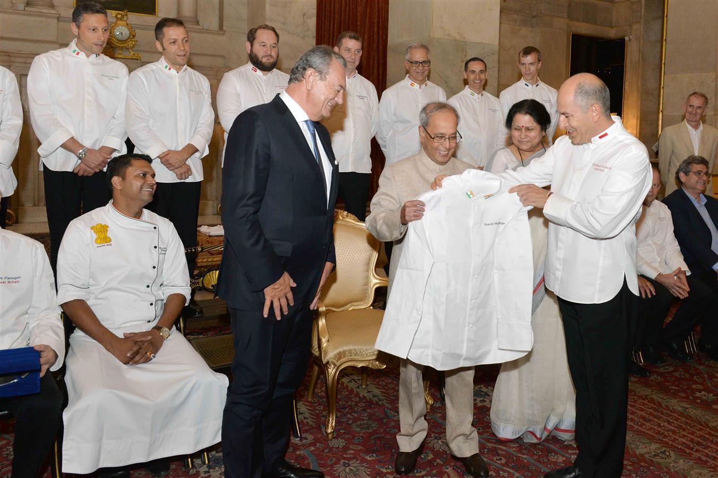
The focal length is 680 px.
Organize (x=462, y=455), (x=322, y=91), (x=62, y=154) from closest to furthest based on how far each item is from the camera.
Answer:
1. (x=322, y=91)
2. (x=462, y=455)
3. (x=62, y=154)

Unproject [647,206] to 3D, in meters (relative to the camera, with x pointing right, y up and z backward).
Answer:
(2.14, 0.24, -5.02)

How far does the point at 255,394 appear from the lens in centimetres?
263

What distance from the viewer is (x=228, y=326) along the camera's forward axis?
5141 millimetres

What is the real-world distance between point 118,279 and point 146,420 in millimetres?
695

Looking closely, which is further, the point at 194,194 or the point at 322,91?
the point at 194,194

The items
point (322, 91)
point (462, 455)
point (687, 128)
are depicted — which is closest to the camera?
point (322, 91)

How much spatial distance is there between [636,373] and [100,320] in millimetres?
3463

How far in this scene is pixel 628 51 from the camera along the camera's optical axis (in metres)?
12.2

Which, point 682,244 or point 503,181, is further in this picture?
point 682,244

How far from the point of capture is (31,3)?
7285mm

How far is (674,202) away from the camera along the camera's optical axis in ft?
17.6

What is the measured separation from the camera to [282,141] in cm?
249

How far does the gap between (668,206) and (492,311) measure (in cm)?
310

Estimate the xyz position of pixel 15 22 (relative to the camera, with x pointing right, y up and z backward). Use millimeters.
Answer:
(-3628, 2293, -7148)

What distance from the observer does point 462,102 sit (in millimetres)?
5613

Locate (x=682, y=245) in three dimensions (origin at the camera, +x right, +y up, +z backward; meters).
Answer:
(2.53, -0.05, -5.30)

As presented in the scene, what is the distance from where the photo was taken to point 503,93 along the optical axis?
5930 millimetres

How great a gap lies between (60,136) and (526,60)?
12.3 ft

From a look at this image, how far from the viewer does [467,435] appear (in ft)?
10.1

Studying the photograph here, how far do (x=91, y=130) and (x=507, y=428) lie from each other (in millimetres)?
3010

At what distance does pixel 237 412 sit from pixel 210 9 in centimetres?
671

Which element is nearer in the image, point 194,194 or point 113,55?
point 194,194
